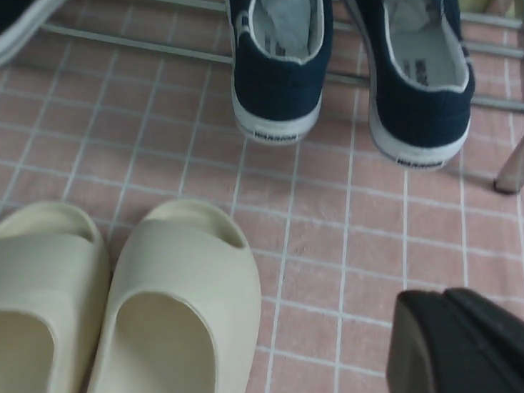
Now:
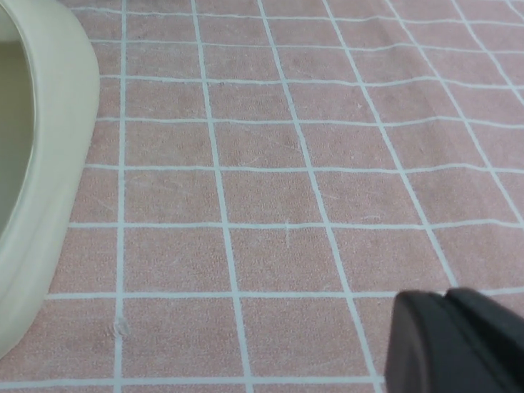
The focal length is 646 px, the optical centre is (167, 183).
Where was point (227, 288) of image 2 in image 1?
out of view
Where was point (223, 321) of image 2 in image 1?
out of view
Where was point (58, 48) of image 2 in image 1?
[234, 340]
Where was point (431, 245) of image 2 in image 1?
out of view
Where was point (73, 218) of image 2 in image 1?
out of view
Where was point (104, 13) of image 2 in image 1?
[273, 217]
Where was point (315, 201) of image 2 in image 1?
out of view
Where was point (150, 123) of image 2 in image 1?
[292, 357]
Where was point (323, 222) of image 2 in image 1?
out of view
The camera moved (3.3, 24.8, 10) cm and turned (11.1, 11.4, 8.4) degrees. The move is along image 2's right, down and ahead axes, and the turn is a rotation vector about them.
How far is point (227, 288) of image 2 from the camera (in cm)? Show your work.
In image 1: out of view, so can't triangulate
Depth: about 28.1 cm
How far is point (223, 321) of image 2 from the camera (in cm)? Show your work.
In image 1: out of view, so can't triangulate
Depth: about 26.9 cm
